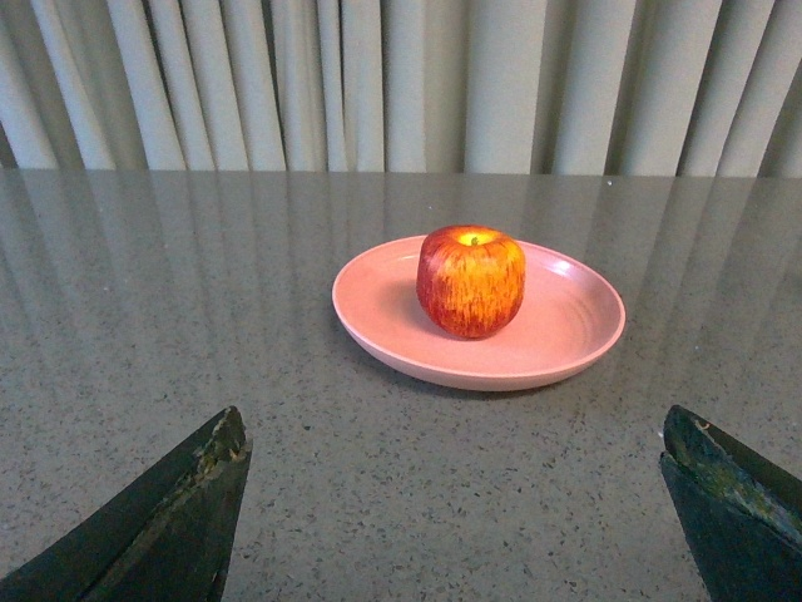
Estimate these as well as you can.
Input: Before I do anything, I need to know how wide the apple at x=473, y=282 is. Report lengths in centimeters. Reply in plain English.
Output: The breadth of the apple at x=473, y=282 is about 6.5 cm.
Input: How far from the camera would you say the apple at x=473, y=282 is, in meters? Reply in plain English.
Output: Relative to the camera, the apple at x=473, y=282 sits at a depth of 0.296 m.
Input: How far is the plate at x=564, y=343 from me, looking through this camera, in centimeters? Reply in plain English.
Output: The plate at x=564, y=343 sits 32.9 cm from the camera.
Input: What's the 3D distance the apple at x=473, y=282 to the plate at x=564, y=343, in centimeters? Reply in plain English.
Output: Measured point to point, the apple at x=473, y=282 and the plate at x=564, y=343 are 8.2 cm apart.
